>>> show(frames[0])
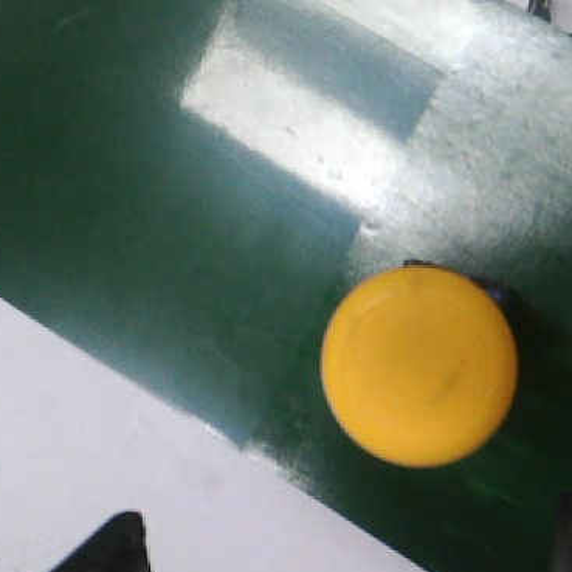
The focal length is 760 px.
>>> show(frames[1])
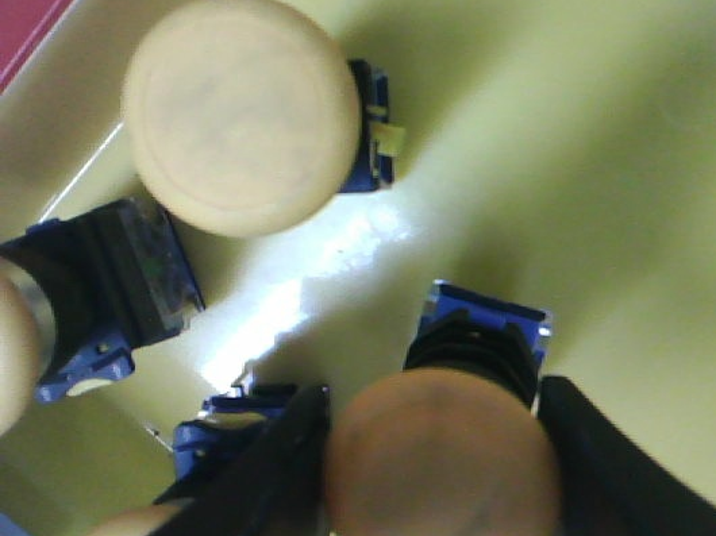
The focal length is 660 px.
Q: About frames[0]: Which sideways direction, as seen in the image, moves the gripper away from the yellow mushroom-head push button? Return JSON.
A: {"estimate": "left"}
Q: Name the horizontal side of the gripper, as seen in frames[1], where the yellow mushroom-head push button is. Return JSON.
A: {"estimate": "left"}
